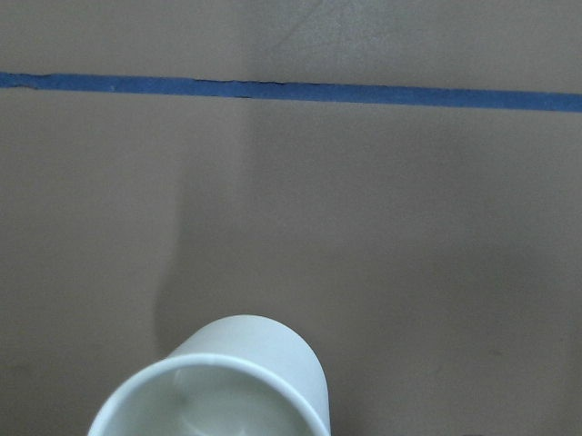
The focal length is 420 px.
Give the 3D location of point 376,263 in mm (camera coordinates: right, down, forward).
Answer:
(47, 26, 235)

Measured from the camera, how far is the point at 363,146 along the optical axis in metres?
0.24

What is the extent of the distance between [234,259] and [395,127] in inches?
4.63

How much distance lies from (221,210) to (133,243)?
5.6cm

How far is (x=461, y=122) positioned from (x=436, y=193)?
4.2 centimetres

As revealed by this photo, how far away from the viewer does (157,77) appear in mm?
246

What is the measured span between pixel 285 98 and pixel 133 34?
98 mm

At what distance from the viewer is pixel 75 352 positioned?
0.25 meters

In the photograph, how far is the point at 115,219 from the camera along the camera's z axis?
24.7 centimetres

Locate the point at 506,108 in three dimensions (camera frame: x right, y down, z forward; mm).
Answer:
(118, -60, 231)

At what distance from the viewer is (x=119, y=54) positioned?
24.8 centimetres

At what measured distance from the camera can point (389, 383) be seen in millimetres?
234

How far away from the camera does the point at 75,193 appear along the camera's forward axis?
0.25 m

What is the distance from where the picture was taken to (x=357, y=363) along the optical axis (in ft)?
0.77

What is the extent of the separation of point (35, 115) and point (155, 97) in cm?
7.4

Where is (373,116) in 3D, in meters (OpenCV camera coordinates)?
(0.046, -0.056, 0.237)

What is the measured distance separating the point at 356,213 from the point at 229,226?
0.07m

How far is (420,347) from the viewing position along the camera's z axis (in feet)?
0.76
